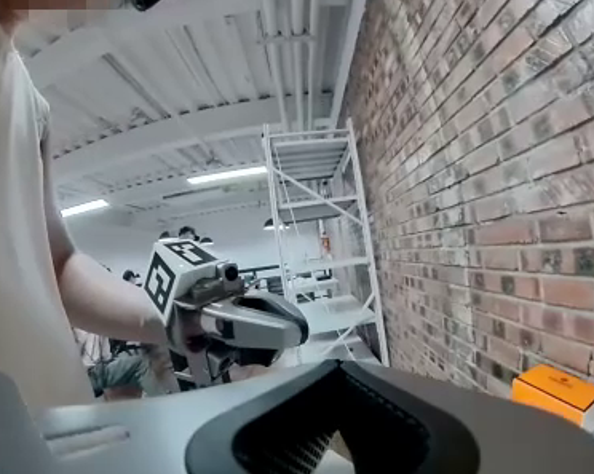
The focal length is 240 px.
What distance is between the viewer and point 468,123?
0.475 metres

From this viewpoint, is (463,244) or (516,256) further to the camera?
(463,244)

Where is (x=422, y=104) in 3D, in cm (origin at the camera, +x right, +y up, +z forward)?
(40.2, 45.6, 68.2)

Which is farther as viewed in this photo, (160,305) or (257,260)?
(257,260)

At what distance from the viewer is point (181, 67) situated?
6.022ft

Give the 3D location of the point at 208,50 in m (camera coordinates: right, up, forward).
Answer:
(-0.780, 1.507, 1.707)

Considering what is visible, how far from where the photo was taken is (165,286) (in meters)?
0.242

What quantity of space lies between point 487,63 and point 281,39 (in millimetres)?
1781

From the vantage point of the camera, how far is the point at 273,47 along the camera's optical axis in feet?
5.483

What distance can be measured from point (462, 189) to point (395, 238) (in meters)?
0.619

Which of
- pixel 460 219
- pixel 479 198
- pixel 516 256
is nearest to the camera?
pixel 516 256

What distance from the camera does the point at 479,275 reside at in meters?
0.511

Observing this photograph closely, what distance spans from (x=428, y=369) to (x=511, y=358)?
564mm

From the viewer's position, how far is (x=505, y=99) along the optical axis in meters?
0.338

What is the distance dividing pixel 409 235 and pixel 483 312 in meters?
0.511

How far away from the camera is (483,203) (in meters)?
0.471

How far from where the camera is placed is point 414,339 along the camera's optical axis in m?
1.009
